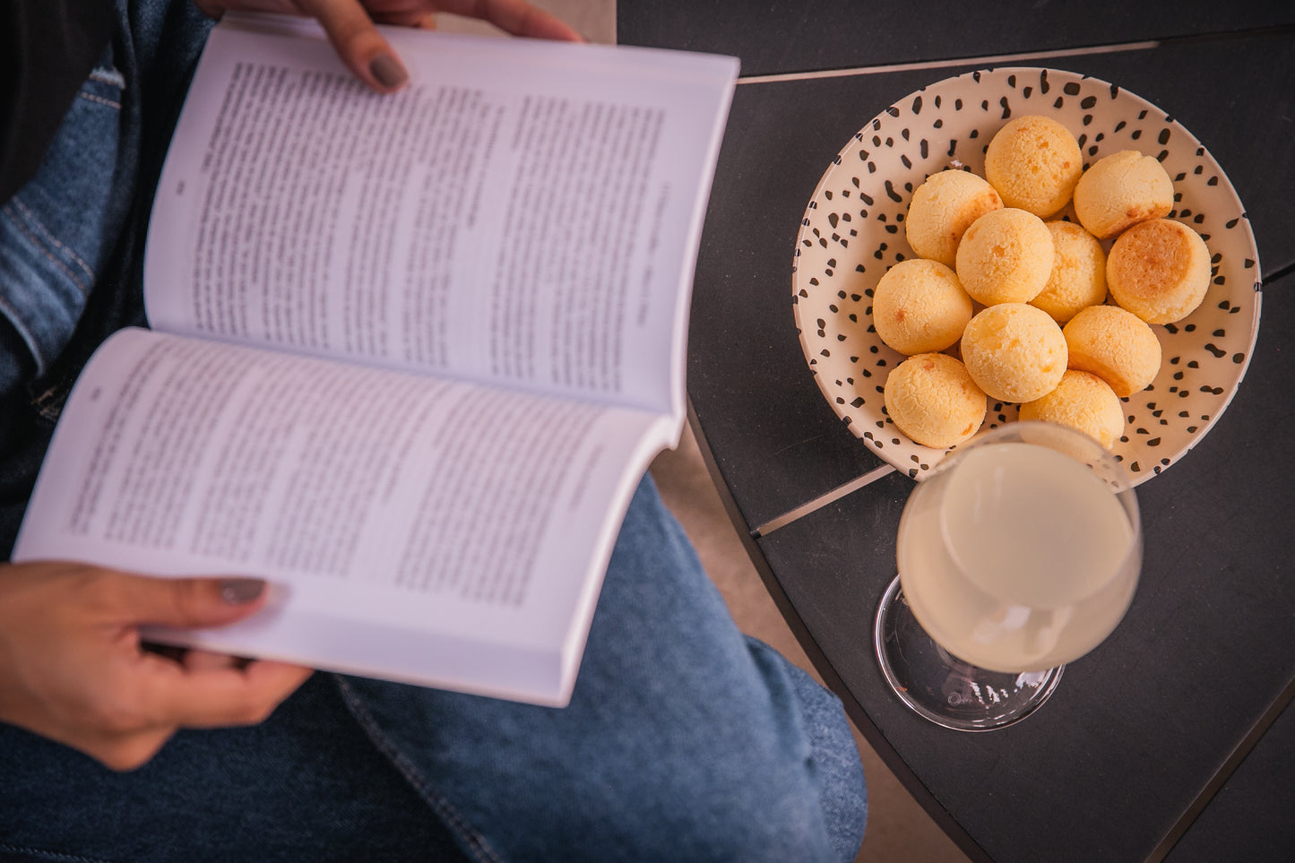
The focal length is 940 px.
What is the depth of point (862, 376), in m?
0.416
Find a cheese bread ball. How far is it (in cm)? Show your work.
Pixel: (1122, 194)
Opposite edges: (1075, 212), (1169, 175)
Apparent size = √((1169 - 1075)² + (212 - 175)²) = 101 px
Real size ≈ 4.2 cm
Depth = focal length × real size / apparent size = 940 × 4.2 / 101 = 39.1 cm
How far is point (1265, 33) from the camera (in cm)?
44.9
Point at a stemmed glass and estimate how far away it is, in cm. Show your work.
Pixel: (1007, 574)
Opposite edges: (925, 714), (1088, 437)
Apparent size = √((1088 - 925)² + (714 - 437)²) = 321 px
Real size ≈ 12.2 cm
Depth = focal length × real size / apparent size = 940 × 12.2 / 321 = 35.7 cm
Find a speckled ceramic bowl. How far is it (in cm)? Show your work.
Pixel: (959, 142)
Opposite edges: (803, 223), (1257, 289)
Apparent size = √((1257 - 803)² + (289 - 223)²) = 459 px
Real size ≈ 20.4 cm
Depth = focal length × real size / apparent size = 940 × 20.4 / 459 = 41.8 cm
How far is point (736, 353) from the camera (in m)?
0.432
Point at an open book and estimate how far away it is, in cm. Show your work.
Pixel: (398, 348)
Opposite edges: (185, 642), (616, 52)
Apparent size = √((616 - 185)² + (642 - 52)²) = 731 px
Real size ≈ 28.4 cm
Depth = focal length × real size / apparent size = 940 × 28.4 / 731 = 36.5 cm
